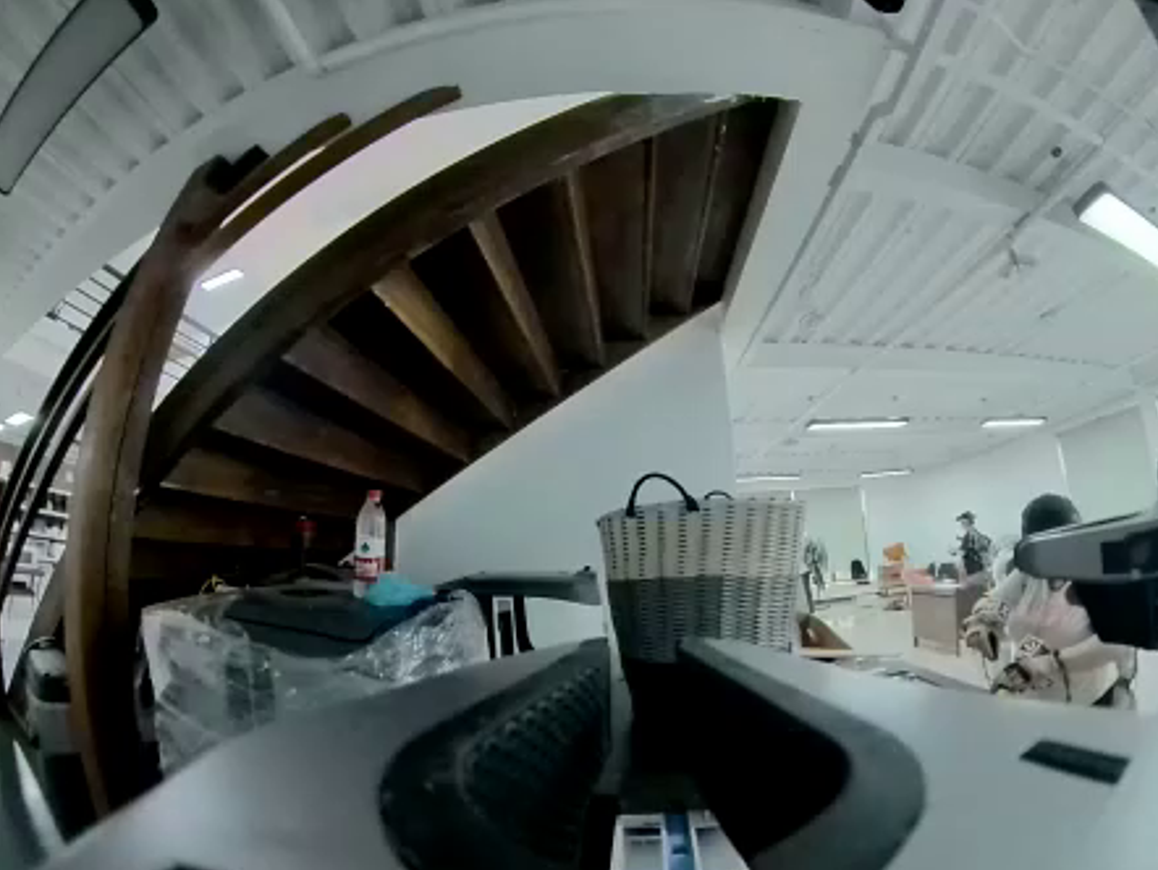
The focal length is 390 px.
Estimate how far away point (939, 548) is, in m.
4.429
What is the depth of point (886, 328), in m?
2.613
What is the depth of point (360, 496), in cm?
165.7
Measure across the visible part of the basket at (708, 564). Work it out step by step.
True span ≈ 36.9 cm
Edge pixels: (606, 566), (797, 566)
Span in the image = 797 − 606 = 191 px
